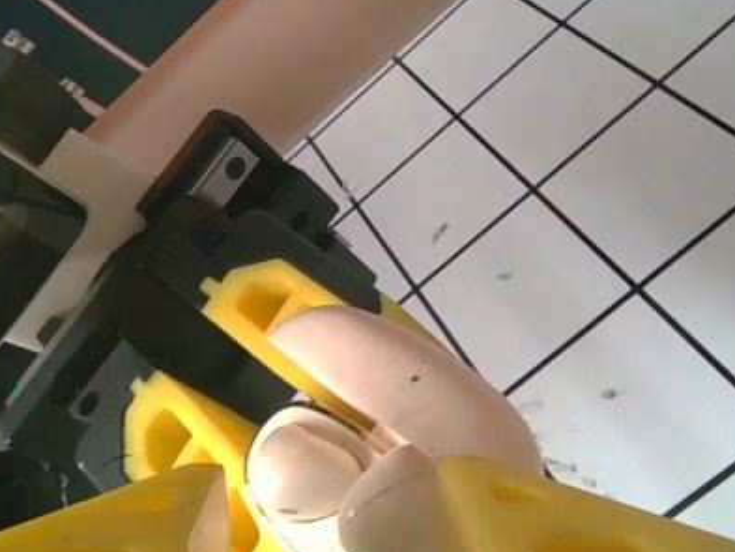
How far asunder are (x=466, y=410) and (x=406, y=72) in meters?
0.536

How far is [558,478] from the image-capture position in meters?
0.396

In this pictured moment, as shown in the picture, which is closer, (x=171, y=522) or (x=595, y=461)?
(x=171, y=522)

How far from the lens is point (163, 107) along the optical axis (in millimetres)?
644

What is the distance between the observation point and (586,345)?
420 millimetres

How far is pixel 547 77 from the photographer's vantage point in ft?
1.709

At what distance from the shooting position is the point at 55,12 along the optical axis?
21.93 inches

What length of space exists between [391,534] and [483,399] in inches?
0.87

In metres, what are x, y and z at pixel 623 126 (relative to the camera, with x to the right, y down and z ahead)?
(0.160, -0.094, 0.469)

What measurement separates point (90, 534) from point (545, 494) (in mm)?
46

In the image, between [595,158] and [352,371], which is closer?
[352,371]

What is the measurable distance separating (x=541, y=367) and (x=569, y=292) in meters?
0.047

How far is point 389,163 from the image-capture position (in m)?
0.567

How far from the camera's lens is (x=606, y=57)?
500mm

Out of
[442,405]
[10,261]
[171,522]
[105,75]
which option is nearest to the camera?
[171,522]

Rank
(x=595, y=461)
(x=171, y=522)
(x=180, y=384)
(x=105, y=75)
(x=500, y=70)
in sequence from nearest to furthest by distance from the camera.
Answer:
(x=171, y=522)
(x=180, y=384)
(x=595, y=461)
(x=500, y=70)
(x=105, y=75)

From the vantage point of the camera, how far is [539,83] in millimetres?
523

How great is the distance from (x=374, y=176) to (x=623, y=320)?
0.228 m

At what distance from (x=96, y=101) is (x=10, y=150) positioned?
0.538 metres

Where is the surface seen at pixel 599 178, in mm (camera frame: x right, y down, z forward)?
(142, -60, 462)

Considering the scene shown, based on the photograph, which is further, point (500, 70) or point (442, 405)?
point (500, 70)

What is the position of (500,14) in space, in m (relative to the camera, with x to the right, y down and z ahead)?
(0.104, -0.206, 0.576)

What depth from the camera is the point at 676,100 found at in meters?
0.458
